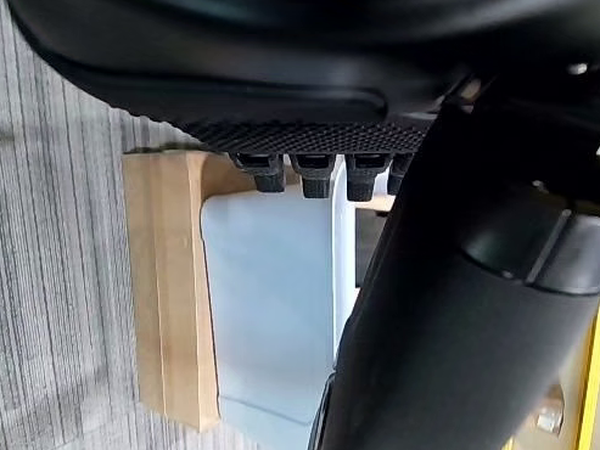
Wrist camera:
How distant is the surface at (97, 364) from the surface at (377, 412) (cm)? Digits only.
75.2

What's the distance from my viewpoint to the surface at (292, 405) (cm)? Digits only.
56.0

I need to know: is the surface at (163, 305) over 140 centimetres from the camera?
No

